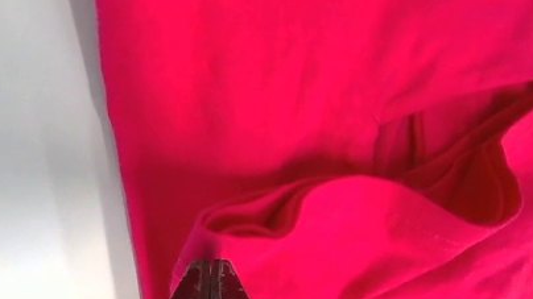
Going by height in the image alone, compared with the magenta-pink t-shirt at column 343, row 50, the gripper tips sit lower.
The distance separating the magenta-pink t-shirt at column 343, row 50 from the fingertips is 87 millimetres.
